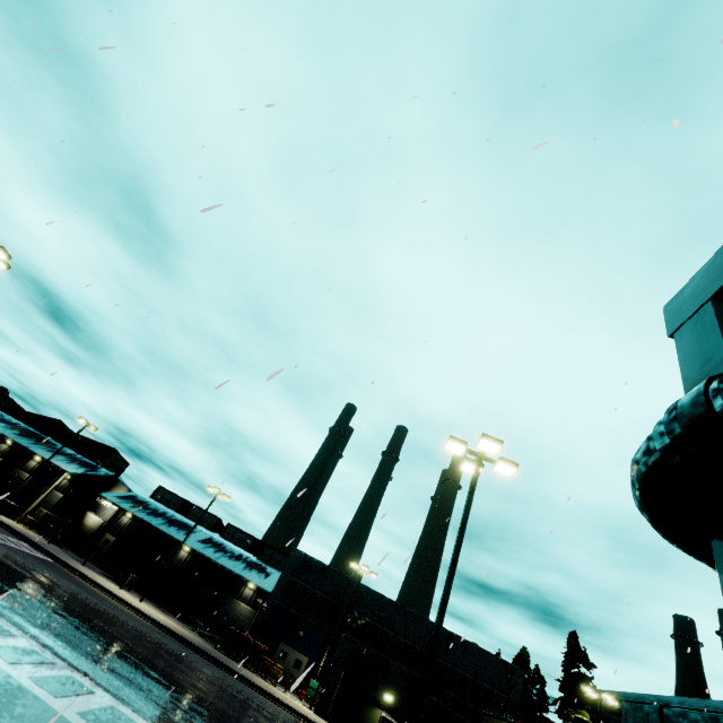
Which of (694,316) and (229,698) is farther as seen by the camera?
(229,698)

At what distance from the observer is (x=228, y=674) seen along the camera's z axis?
22.8m

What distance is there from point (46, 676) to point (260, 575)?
36.6 meters

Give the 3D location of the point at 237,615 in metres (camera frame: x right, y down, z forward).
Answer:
(-14.20, 29.11, 41.50)

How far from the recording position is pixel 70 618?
47.5ft

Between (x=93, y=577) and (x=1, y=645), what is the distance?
2330cm

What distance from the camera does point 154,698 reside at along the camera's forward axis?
11.3 m

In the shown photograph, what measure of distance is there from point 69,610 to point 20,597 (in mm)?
2906

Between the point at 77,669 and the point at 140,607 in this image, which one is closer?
the point at 77,669

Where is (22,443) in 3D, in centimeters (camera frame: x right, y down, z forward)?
(-3756, 906, 4000)

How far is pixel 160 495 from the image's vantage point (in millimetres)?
51906

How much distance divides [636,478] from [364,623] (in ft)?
129

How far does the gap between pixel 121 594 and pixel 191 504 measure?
25.3 m

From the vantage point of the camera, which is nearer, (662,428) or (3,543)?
(662,428)

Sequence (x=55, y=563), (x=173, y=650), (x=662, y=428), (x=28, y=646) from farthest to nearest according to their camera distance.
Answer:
1. (x=55, y=563)
2. (x=173, y=650)
3. (x=28, y=646)
4. (x=662, y=428)

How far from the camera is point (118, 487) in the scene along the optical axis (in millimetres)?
45781

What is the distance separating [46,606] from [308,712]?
1985 cm

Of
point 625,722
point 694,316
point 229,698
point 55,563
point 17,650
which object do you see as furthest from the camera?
point 625,722

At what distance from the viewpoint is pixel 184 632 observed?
27.4m

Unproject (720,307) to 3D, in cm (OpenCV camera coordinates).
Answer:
(626, -94, 631)

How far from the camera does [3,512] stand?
31609mm

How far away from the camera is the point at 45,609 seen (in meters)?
13.7

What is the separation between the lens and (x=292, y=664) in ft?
110
